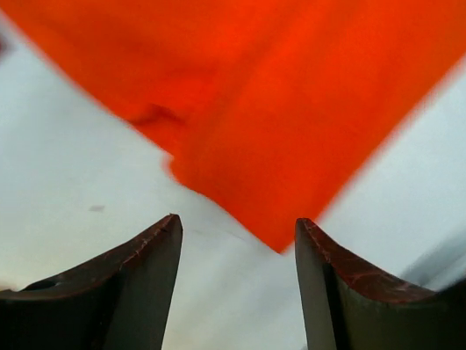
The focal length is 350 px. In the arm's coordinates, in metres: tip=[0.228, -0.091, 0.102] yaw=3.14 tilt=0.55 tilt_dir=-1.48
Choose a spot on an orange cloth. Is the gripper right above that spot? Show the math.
Orange cloth: pixel (269, 77)
Going straight down, the gripper lands at: (250, 167)
Gap right in the picture ~ 0.013 m
Gap up in the picture ~ 0.058 m
Picture right, in the arm's axes = (cos(yaw), sin(yaw)) = (cos(3.14), sin(3.14)) = (-1.000, 0.002)
Picture up, in the arm's axes = (-sin(yaw), cos(yaw)) = (-0.002, -1.000)
Move = gap right * picture right + gap up * picture up = 0.013 * (-1.000, 0.002) + 0.058 * (-0.002, -1.000) = (-0.013, -0.058) m
Goal = tip + move = (0.228, -0.091) + (-0.013, -0.058) = (0.215, -0.149) m
Length of the move = sqrt((-0.013)**2 + (-0.058)**2) = 0.059 m
Lined up (within 0.02 m)? 0.059 >= 0.02, so no
